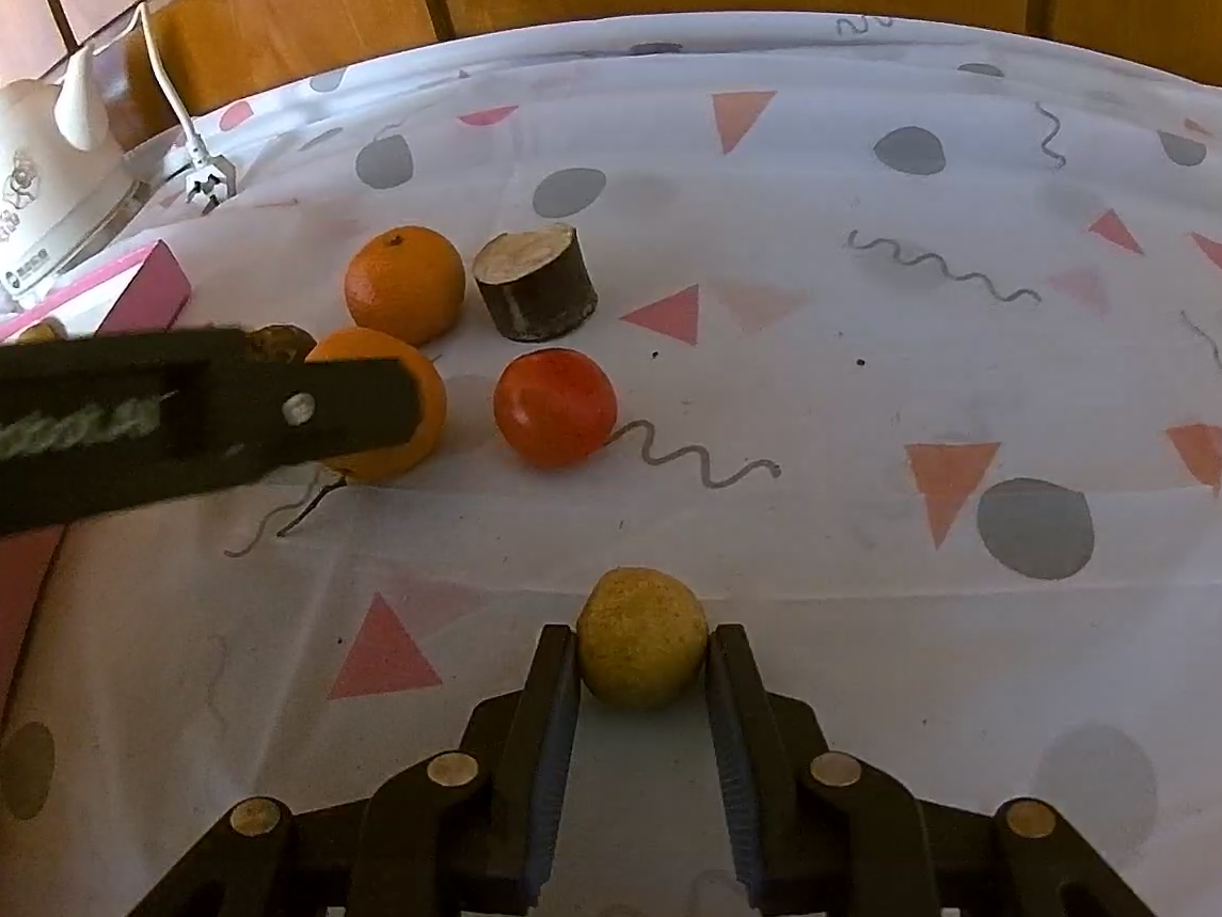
**Question:** Which piece, right or left, would the small orange seen at (x=402, y=284) land in if the picture were sliced top to bottom at a point between the small tan round fruit seen at (x=640, y=621) and the small orange seen at (x=402, y=284)?
**Answer:** left

**Question:** Which horizontal direction in the image must a gripper holding the small orange seen at (x=402, y=284) go to deliver it to the small tan round fruit seen at (x=640, y=621), left or right?
**Answer:** right

**Question:** Looking from the bottom of the picture upward, is the small tan round fruit seen at (x=640, y=621) seen earlier than the small orange seen at (x=402, y=284)?
**Answer:** yes

